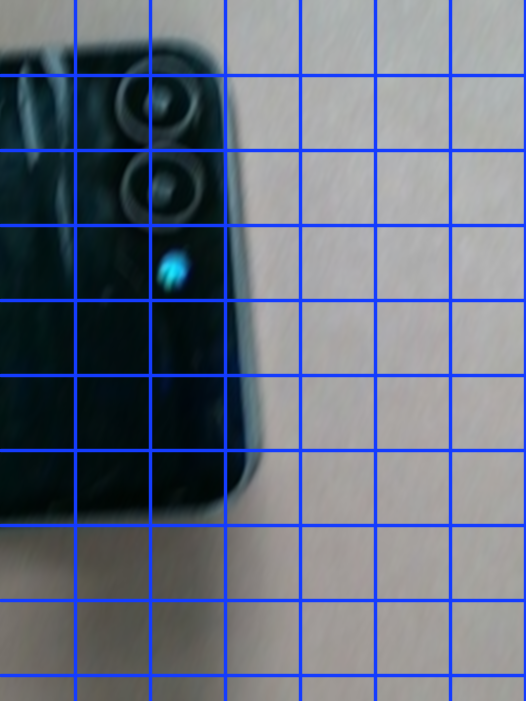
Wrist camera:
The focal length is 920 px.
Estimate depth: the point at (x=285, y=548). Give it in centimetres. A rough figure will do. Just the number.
15
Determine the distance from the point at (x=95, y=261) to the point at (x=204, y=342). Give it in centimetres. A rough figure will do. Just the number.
2
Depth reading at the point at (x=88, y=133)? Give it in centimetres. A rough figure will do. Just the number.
14
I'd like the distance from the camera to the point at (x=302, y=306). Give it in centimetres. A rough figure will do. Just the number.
15
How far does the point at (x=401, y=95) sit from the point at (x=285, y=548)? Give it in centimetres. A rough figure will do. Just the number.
8
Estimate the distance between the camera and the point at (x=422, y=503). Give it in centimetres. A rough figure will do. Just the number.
15
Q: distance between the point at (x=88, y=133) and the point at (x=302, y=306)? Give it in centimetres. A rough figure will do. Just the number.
4
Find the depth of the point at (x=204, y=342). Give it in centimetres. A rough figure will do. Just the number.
14
